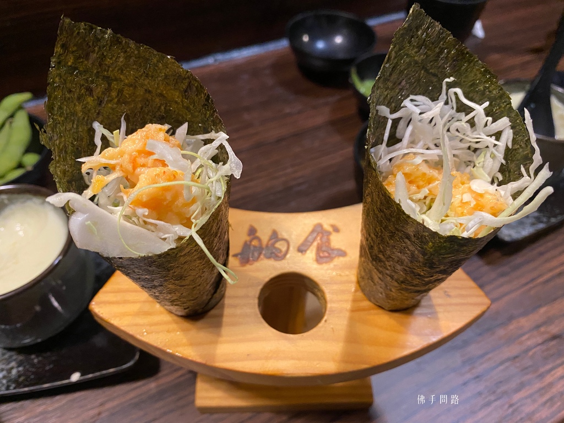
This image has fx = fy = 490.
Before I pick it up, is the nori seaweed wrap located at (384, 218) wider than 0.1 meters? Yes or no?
no
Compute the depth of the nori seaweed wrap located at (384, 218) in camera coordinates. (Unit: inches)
7.8
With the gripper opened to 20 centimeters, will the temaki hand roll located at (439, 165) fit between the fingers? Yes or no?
yes
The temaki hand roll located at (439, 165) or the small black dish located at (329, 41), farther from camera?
small black dish
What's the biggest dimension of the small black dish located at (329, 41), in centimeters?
8.0
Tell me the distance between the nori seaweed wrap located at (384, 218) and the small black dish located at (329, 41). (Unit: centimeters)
30.2
